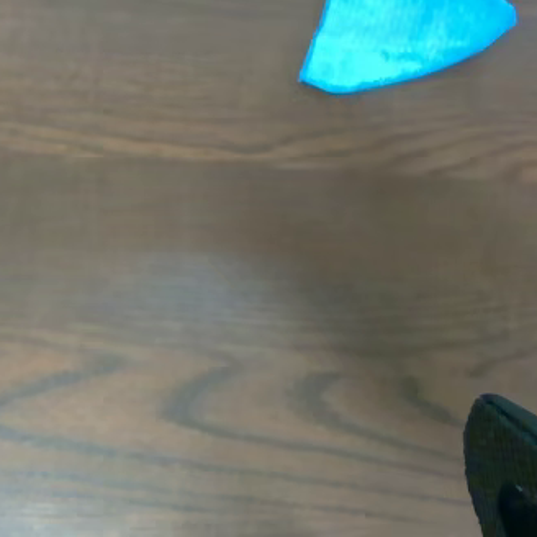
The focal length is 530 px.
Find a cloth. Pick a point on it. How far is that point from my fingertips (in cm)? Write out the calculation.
Where the fingertips would meet: at (202, 434), depth ≈ 9.5 cm
Cloth: at (410, 20), depth ≈ 52.4 cm
Ahead = object depth − fingertip depth = 52.4 − 9.5 = 42.9 cm
Right of the fingertips ≈ 20.6 cm
Down from the fingertips ≈ -25.2 cm
Distance = √(ahead² + right² + down²) = √(42.9² + 20.6² + (-25.2)²) = 53.8 cm
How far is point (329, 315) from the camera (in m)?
0.412
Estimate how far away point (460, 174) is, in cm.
47.4
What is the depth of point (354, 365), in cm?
39.5
